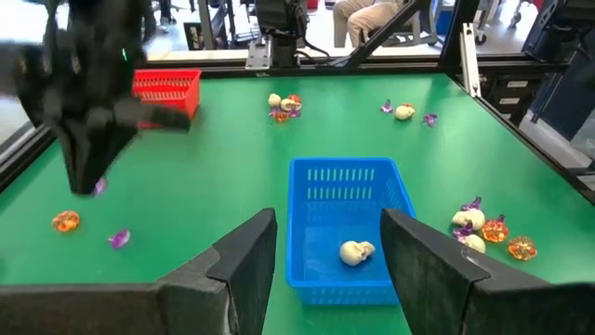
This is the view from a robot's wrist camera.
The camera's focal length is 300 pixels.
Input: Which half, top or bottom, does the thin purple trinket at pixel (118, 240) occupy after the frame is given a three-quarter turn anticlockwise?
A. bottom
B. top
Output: B. top
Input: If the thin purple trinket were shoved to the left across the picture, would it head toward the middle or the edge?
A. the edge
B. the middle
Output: A. the edge
